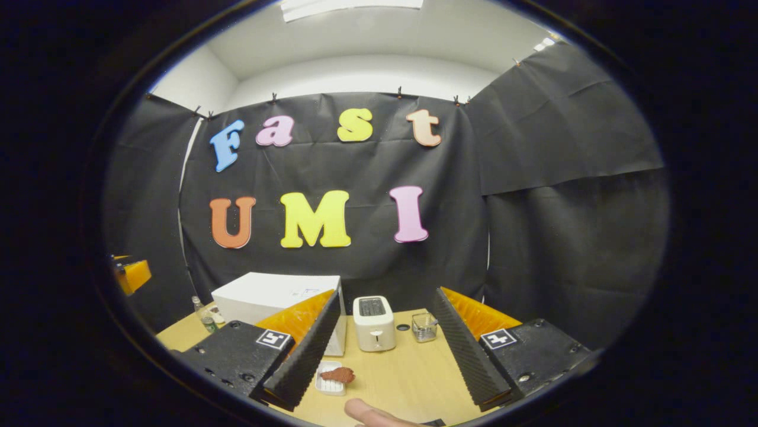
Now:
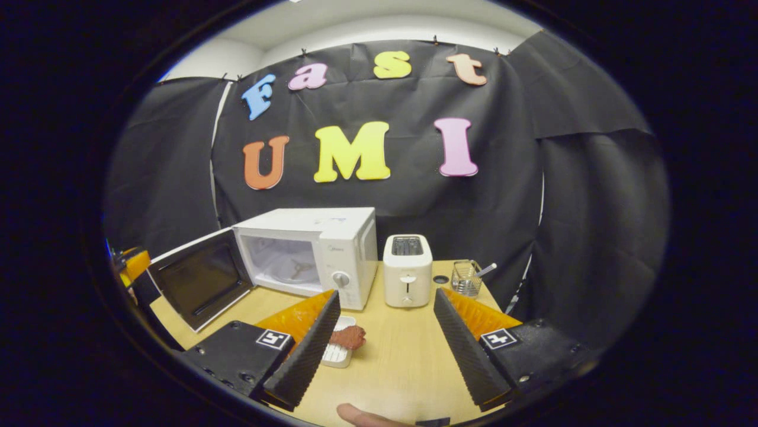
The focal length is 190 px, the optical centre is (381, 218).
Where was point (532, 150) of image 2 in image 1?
[478, 207]
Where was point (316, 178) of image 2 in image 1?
[283, 243]
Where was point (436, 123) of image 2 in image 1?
[391, 192]
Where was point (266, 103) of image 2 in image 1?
[233, 155]
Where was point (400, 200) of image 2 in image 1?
[360, 265]
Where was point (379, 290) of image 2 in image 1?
[353, 340]
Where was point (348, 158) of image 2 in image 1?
[312, 226]
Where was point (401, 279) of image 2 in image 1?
[370, 333]
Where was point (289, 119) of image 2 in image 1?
[256, 178]
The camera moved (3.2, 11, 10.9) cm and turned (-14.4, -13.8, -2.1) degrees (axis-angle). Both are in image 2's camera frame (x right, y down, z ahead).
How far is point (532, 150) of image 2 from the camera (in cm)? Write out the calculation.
Same point in image 1: (478, 207)
Lens distortion: too large to triangulate
Depth ≈ 66.3 cm
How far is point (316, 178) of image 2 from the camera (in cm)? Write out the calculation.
Same point in image 1: (283, 243)
Lens distortion: too large to triangulate
Depth ≈ 85.7 cm
